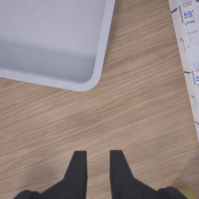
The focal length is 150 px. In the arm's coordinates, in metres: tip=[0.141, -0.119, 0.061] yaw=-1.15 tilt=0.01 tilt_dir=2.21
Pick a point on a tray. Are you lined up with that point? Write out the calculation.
Tray: at (54, 41)
Going straight down, the gripper lands at: (98, 121)
Offset right in the image ≈ -0.035 m
Offset up in the image ≈ 0.075 m
Image right, in the arm's axes = (cos(yaw), sin(yaw)) = (cos(-1.15), sin(-1.15)) = (0.408, -0.913)
Image up, in the arm's axes = (-sin(yaw), cos(yaw)) = (0.913, 0.408)
Move = offset right · image right + offset up · image up = -0.035 · (0.408, -0.913) + 0.075 · (0.913, 0.408) = (0.054, 0.063) m
Goal = tip + move = (0.141, -0.119) + (0.054, 0.063) = (0.195, -0.056) m
Distance to move = √(0.054² + 0.063²) = 0.083 m
Lined up (within 0.02 m)? 0.083 ≥ 0.02, so no
